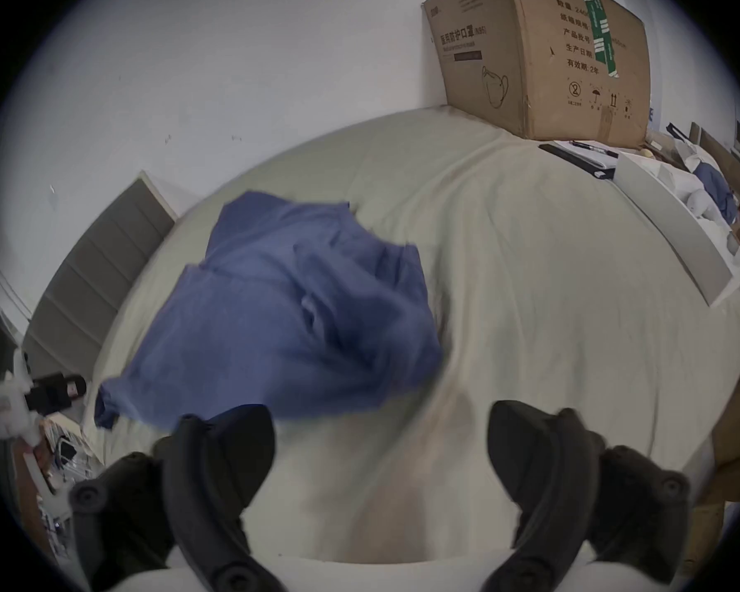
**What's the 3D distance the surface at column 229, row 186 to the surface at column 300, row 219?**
30.3 in

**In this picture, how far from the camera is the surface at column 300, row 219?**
13.3 in

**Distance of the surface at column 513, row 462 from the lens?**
2.5 in

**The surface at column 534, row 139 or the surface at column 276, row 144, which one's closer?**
the surface at column 534, row 139

